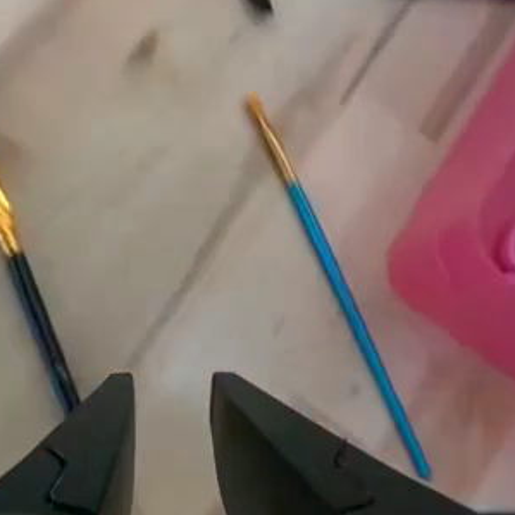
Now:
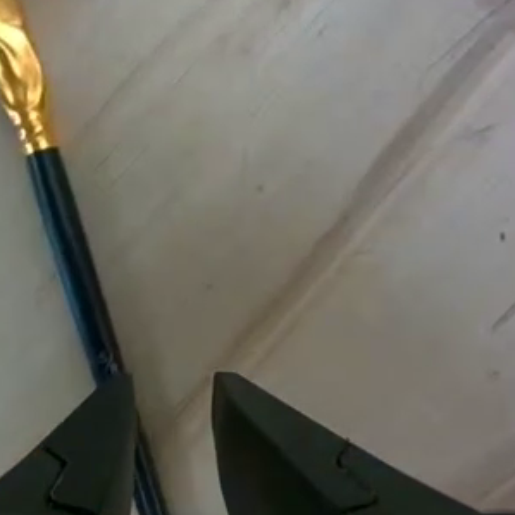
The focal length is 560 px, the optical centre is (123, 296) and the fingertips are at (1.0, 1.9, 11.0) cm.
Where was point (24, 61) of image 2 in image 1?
[1, 202]
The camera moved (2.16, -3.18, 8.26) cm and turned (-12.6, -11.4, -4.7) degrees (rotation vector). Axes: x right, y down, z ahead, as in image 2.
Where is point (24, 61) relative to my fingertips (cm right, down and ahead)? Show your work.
Same point in image 1: (1, 202)
Lens distortion: small
Without the rotation = (1, 202) rotated by (12.6, 11.4, 4.7) degrees = (124, 66)
Parallax in x = 124 − 24 = 100 px
Pixels from centre = 124 − 123 = 1 px
Depth = (focal length × move right − pixels from centre × move ahead) ÷ parallax = (560 × 2.16 − 1 × 8.26) ÷ 100 = (1209.6 − 8.26) ÷ 100 = 1201.34 ÷ 100 = 12.0 cm
Right of the camera = (x − centre x) × depth ÷ focal length = (24 − 123) × 12.0 ÷ 560 = -2.1 cm
Down from the camera = (y − centre y) × depth ÷ focal length = (61 − 296) × 12.0 ÷ 560 = -5.0 cm
Offset = (right, down, depth) − fingertips = (-2.1, -5.0, 12.0) − (1.0, 1.9, 11.0) = (-3.1, -6.9, 1.0) cm
Between the fingers? no
